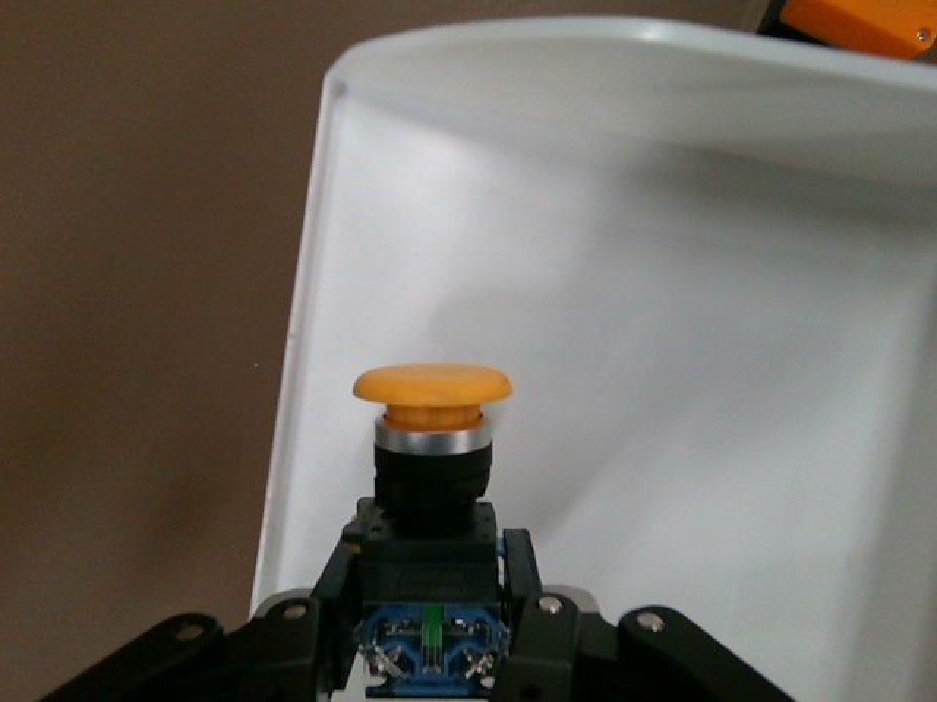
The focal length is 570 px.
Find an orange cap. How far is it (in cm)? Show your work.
Location: (428, 395)
Edges: (357, 397), (505, 397)
Size in the image = 505 − 357 = 148 px
Actual size ≈ 3.7 cm
Distance from the camera = focal length × actual size ÷ size in the image = 570 × 3.7 ÷ 148 = 14.2 cm
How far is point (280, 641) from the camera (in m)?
0.105
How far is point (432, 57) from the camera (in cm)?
16.5
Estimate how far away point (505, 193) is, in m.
0.196
